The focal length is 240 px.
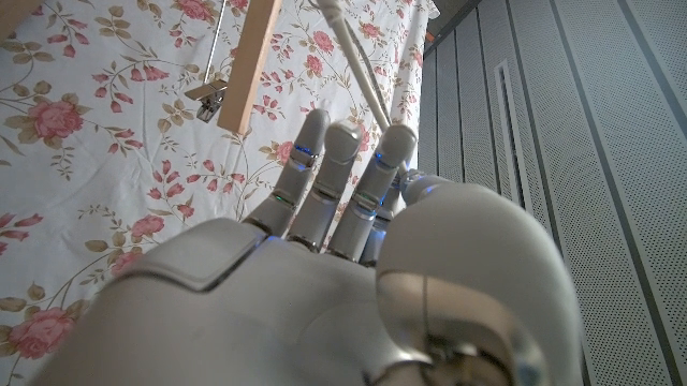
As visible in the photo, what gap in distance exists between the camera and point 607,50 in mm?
1031

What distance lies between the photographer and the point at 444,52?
2060mm

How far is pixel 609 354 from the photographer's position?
0.775m

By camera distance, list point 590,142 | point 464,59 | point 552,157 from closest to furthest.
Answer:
point 590,142 → point 552,157 → point 464,59

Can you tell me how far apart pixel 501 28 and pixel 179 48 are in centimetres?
191.7

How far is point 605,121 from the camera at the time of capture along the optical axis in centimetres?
96.2

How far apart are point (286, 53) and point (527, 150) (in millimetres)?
1214

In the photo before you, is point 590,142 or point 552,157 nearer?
point 590,142

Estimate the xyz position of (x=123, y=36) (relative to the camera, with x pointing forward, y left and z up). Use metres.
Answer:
(0.444, 0.416, 0.283)

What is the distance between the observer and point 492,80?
1.518 meters

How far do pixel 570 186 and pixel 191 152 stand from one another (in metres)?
1.348

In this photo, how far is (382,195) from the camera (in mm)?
120

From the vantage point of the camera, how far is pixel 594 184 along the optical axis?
0.936 meters

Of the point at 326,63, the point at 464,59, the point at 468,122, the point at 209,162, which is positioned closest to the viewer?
the point at 209,162

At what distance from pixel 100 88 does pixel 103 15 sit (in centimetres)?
13.9

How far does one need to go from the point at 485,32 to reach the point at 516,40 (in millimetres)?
331

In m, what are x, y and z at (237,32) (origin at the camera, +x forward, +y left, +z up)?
(0.563, 0.259, 0.368)

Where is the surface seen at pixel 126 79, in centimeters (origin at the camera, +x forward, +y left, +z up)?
(43.0, 39.9, 20.3)

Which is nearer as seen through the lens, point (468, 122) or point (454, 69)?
point (468, 122)

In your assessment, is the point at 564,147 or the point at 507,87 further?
the point at 507,87

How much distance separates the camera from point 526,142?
1.214m

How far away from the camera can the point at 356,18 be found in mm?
790

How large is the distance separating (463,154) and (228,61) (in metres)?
1.426
